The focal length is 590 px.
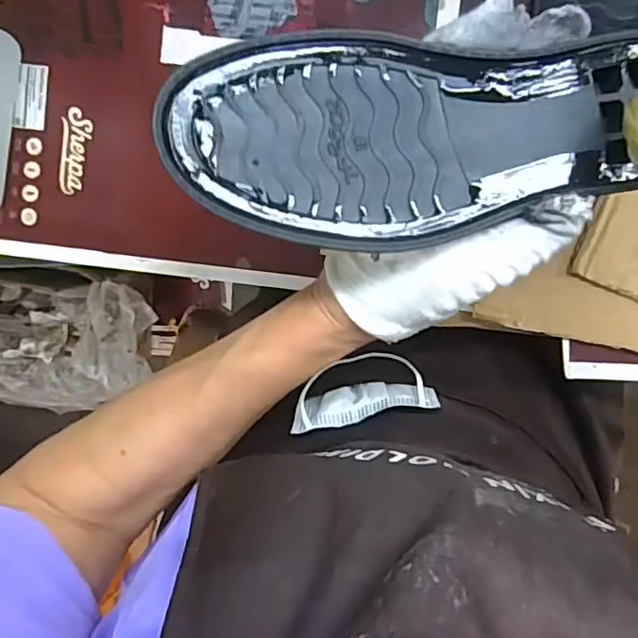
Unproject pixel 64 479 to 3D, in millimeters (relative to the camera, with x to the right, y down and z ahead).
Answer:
(-121, 77, 308)

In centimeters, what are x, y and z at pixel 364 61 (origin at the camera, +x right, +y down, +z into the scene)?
(1.8, -9.4, 20.9)

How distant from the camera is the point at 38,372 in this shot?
1.120 meters

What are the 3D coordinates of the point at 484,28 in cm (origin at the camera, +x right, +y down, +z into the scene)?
(6.1, -10.7, 20.3)

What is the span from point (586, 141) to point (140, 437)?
0.245m

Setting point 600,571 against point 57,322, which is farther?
point 57,322

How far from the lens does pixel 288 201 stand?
0.692 ft

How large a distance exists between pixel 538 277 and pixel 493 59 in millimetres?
194

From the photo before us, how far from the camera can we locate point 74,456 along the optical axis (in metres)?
0.312

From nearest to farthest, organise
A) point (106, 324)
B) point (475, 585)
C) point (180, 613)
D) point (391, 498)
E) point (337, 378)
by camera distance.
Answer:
point (475, 585)
point (180, 613)
point (391, 498)
point (337, 378)
point (106, 324)

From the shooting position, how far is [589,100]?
0.209 meters

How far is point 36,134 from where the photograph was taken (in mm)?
447

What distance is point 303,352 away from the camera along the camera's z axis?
0.926 feet

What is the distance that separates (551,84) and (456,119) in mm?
39

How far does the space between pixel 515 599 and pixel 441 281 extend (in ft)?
0.371

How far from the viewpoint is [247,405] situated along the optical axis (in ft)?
0.987

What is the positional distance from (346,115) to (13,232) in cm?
34.1

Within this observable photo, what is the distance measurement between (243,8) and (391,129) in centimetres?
25.7

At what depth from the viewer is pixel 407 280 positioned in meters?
0.234

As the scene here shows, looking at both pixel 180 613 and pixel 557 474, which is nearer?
pixel 180 613

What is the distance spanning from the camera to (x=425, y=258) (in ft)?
0.748

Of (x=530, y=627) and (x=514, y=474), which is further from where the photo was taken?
(x=514, y=474)

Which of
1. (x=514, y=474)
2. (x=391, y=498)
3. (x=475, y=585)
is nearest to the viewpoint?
(x=475, y=585)
